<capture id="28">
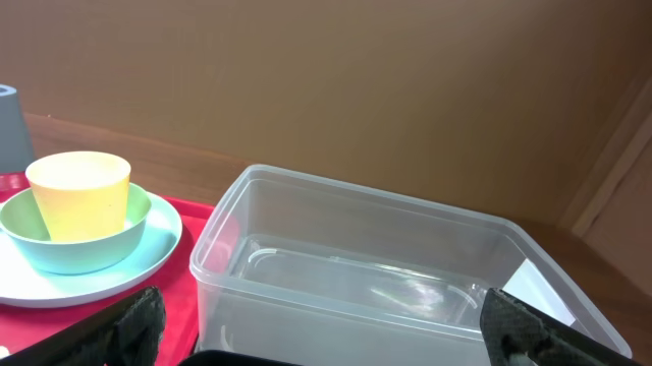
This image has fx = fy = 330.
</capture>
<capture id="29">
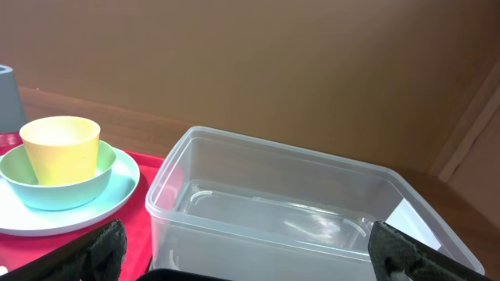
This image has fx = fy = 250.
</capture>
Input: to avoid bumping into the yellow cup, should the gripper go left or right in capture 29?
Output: Right
